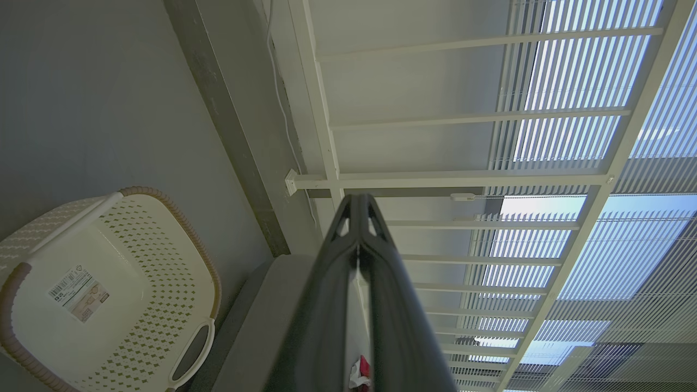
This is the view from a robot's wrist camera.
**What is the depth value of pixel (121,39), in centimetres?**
44.0 cm

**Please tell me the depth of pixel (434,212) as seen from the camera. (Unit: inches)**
45.1 in

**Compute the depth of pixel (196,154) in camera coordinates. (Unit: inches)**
24.1 in

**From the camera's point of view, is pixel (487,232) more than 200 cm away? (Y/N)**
N

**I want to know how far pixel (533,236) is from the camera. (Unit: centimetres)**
102.2 cm

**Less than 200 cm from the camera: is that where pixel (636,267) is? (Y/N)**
Y

